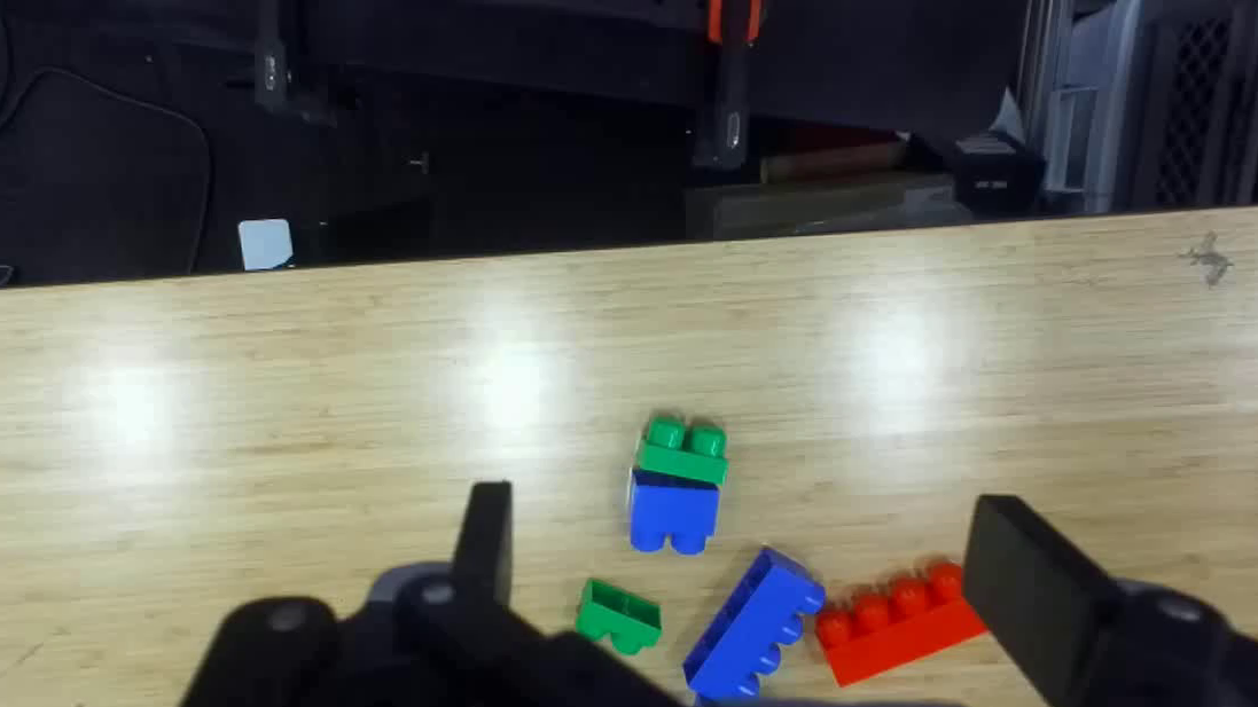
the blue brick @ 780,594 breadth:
0.06 metres
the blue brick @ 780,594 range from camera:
0.65 metres
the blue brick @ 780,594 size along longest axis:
0.14 metres
